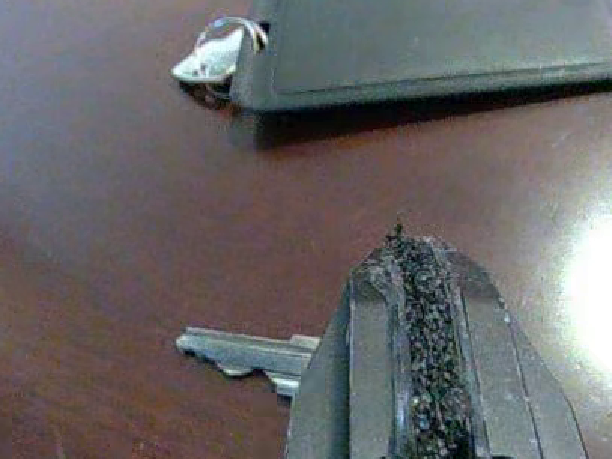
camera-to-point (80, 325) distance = 15 cm
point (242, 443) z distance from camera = 12 cm
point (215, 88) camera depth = 19 cm
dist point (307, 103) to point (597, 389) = 10 cm
